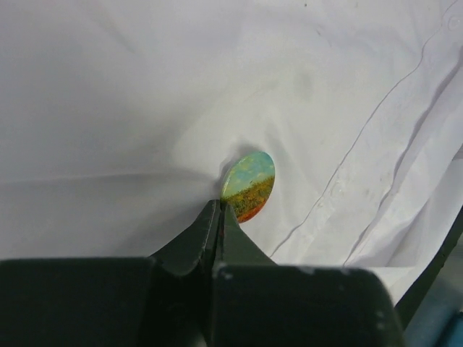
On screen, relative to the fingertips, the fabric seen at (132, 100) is higher.
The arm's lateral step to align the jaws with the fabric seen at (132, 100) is 3.1 cm left.
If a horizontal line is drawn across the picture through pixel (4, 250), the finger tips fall above it.
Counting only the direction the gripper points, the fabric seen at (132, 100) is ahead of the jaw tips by 0.5 cm.
